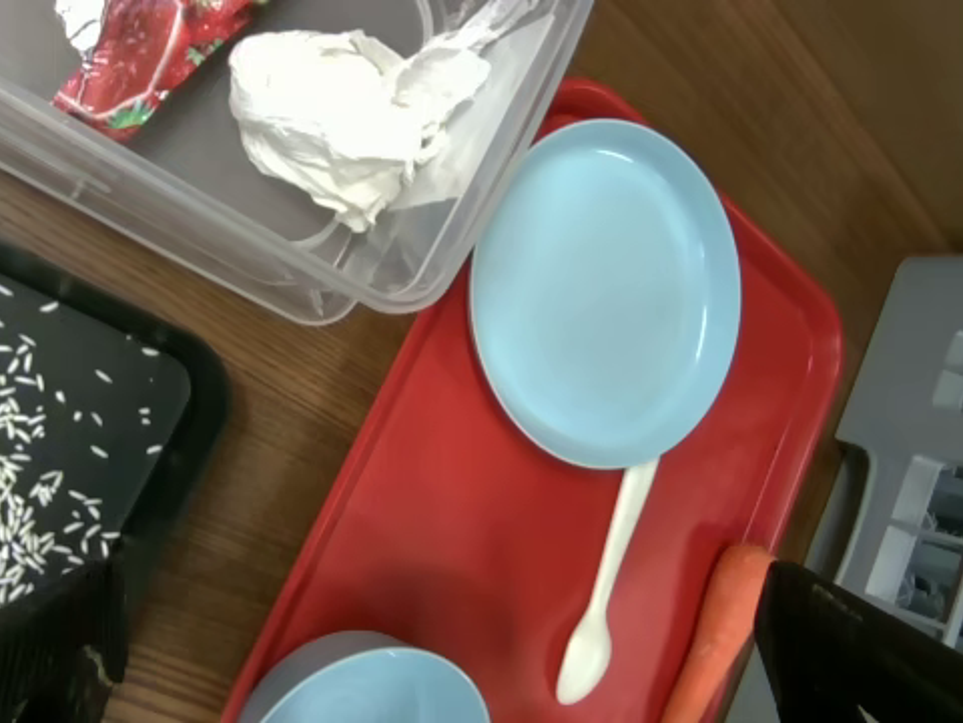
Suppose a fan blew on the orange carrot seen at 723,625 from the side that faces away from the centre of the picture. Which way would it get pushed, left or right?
Left

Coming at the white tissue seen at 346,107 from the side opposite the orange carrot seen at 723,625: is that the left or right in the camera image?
Left

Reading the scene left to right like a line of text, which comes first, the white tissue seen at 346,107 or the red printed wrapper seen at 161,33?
The red printed wrapper

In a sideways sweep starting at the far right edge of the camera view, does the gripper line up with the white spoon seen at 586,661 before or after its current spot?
Before

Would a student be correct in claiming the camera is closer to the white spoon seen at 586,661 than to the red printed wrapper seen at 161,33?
No

